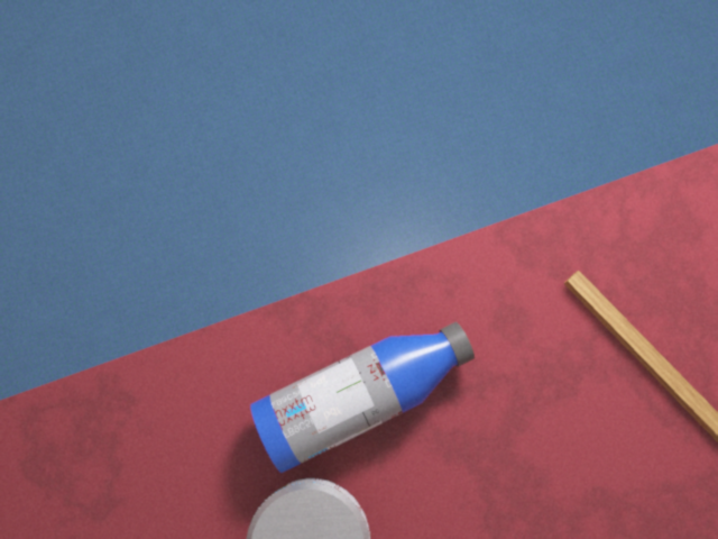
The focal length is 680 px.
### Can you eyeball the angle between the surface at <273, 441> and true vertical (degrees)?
79

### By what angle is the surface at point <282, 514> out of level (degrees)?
0

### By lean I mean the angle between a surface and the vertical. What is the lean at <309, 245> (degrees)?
90

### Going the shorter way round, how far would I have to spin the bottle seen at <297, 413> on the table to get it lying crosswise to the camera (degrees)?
26

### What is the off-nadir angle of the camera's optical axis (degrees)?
12

